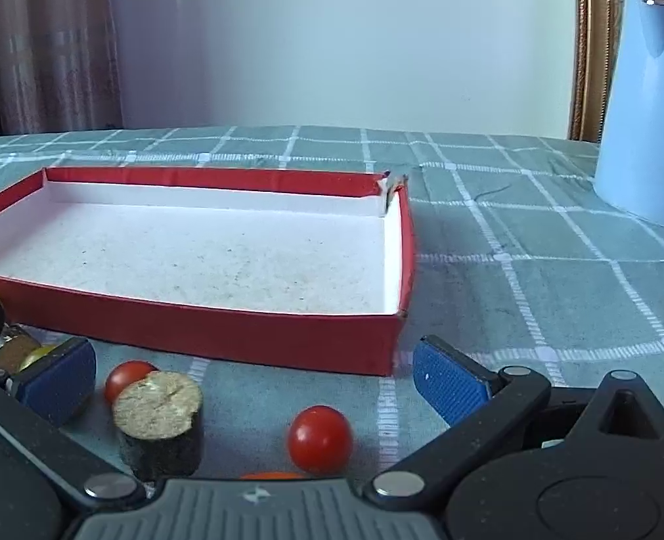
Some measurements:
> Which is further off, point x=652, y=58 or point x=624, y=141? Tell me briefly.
Point x=624, y=141 is more distant.
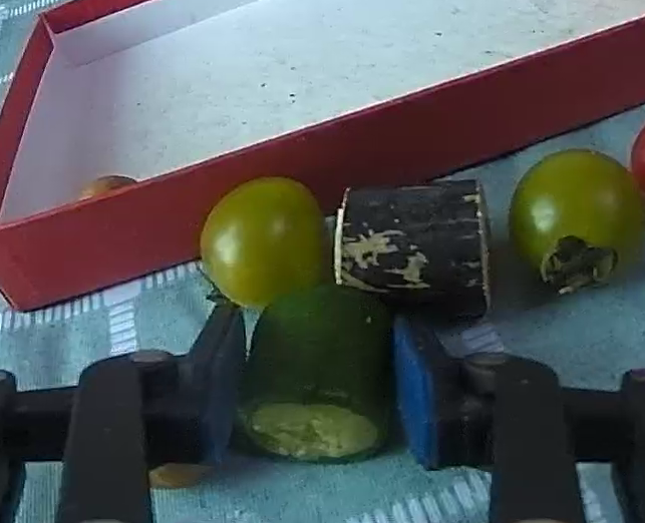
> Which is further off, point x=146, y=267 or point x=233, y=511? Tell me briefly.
Point x=146, y=267 is more distant.
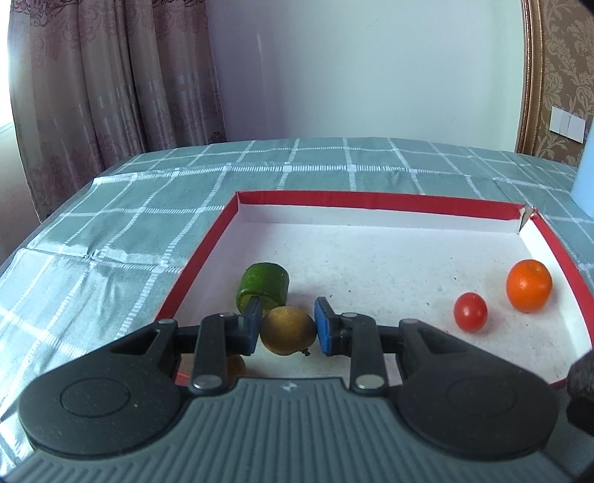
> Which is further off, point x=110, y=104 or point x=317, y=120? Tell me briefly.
Point x=317, y=120 is more distant.
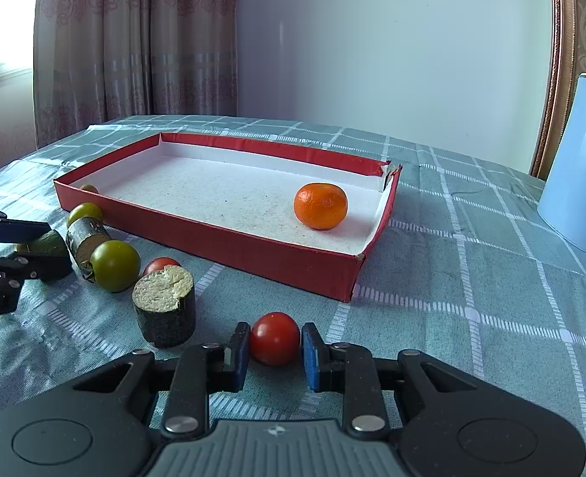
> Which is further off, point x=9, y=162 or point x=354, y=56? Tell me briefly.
Point x=354, y=56 is more distant.
